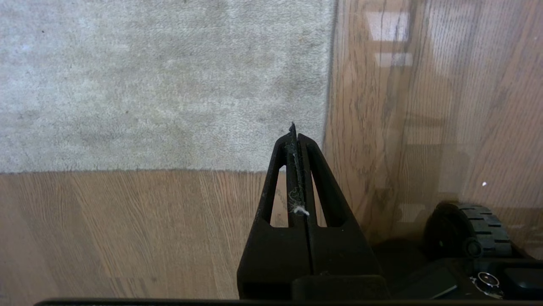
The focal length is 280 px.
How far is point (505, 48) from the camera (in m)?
0.418
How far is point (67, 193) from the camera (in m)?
0.558
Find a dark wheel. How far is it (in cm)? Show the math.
Location: (464, 230)
Edges: (424, 230), (504, 229)
Size in the image = sqrt((504 - 424)^2 + (230 - 229)^2) = 80 px
Real size: about 13.3 cm
Depth = focal length * real size / size in the image = 280 * 13.3 / 80 = 46.5 cm
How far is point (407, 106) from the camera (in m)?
0.458
